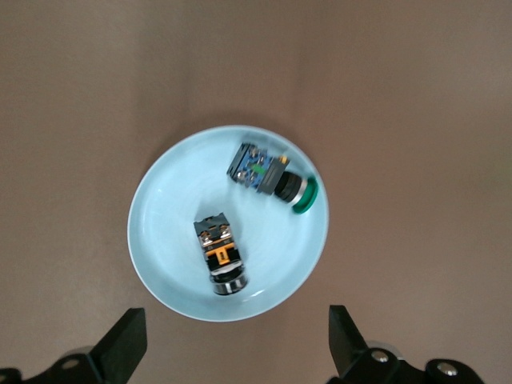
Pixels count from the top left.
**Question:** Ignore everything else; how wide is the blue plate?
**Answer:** 18.6 cm.

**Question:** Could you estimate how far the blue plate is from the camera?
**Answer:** 27.7 cm.

